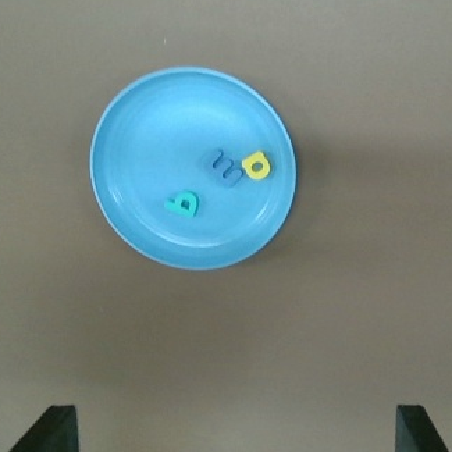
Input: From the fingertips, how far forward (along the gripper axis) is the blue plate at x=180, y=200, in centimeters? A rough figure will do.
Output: 38
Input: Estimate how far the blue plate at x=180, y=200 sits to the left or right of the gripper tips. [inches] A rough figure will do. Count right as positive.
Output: -3
